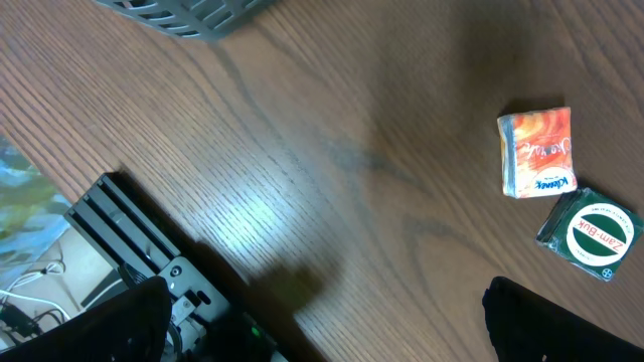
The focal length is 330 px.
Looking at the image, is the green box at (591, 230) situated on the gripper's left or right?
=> Right
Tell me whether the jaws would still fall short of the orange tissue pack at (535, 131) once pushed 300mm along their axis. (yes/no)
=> No
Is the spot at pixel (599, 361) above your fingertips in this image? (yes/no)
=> No
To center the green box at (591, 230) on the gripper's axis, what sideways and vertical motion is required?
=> Right 233mm; down 90mm
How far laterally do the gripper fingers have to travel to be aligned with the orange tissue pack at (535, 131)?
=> Right 177mm
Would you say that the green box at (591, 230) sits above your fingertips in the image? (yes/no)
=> Yes
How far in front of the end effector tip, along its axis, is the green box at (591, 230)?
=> Approx. 165mm
